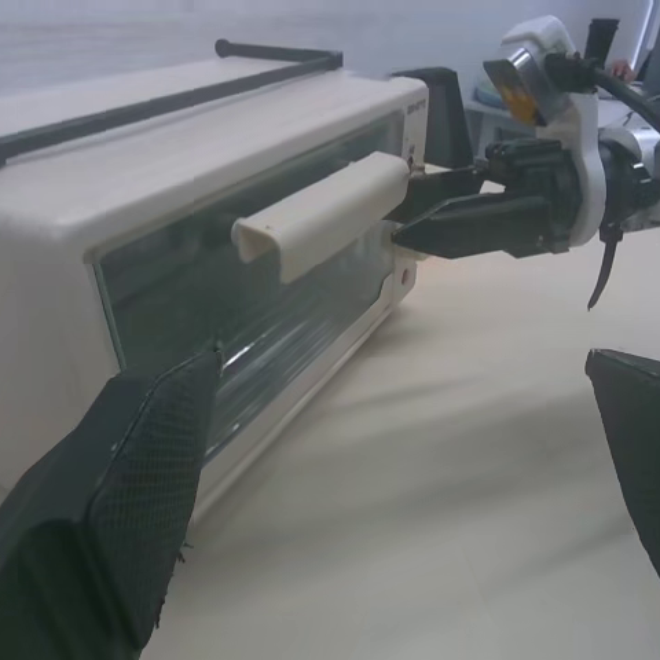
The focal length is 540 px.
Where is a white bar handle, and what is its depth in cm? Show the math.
Position in the image: (312, 223)
Edges: (311, 186), (342, 248)
Size in the image = √((342 − 311)² + (248 − 186)²) = 69 px
Actual size ≈ 3.0 cm
Distance from the camera = focal length × actual size ÷ size in the image = 540 × 3.0 ÷ 69 = 23.5 cm
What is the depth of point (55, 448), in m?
0.065
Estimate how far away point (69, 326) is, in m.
0.159
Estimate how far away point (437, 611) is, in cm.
24.0
